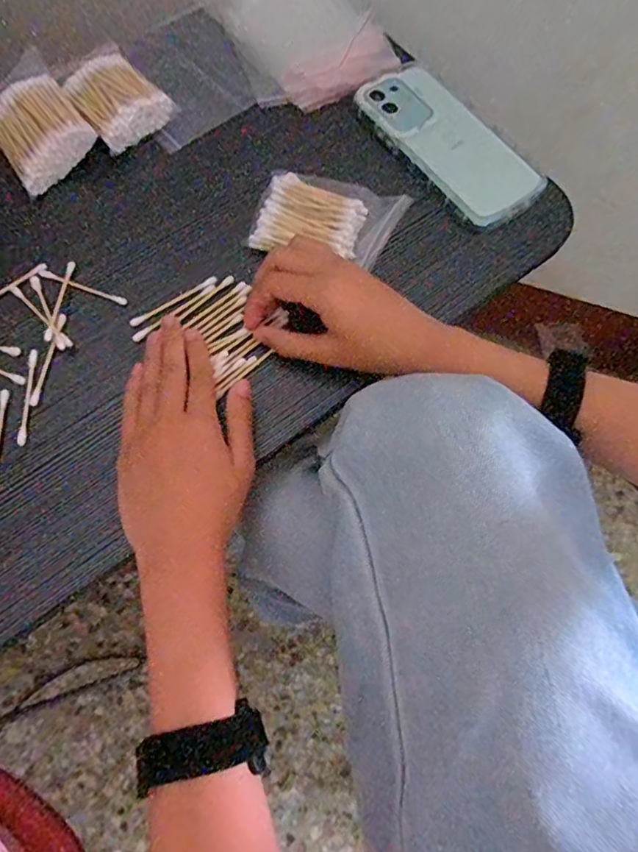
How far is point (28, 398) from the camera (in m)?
0.35
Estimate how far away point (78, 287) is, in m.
0.38
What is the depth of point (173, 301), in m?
0.37
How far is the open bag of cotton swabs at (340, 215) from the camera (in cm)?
39.4
